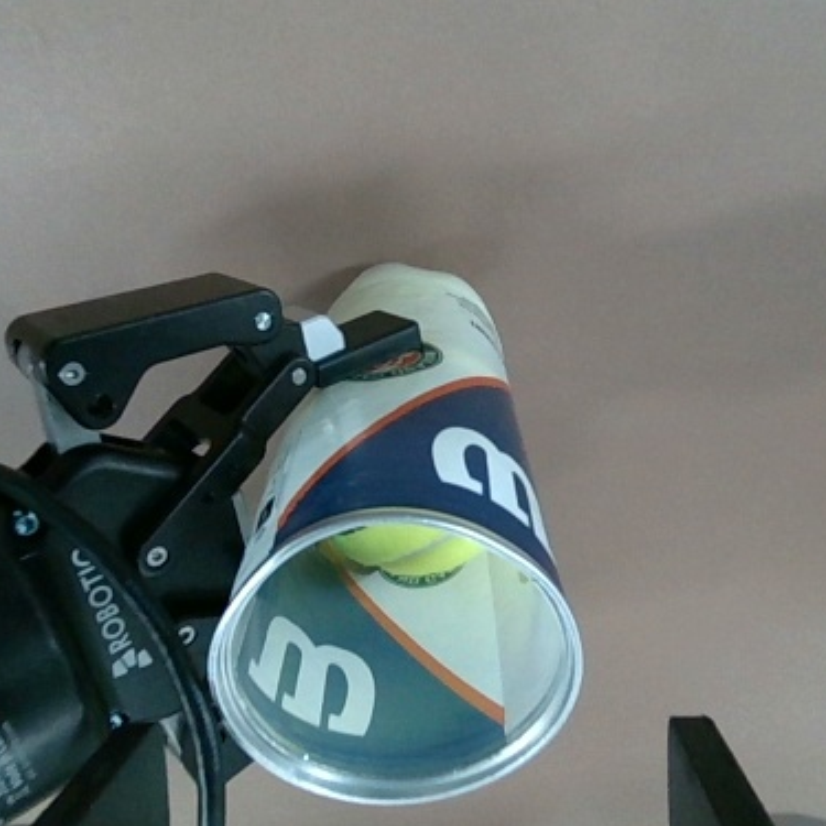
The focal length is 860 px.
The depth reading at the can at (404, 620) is 22.9 centimeters.
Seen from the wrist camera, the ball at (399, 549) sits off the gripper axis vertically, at 1.7 centimeters up.
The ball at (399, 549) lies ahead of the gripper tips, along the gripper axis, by 7.5 centimeters.
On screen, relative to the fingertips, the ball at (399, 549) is higher.
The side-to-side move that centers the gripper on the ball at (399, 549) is 0.9 centimeters to the left.
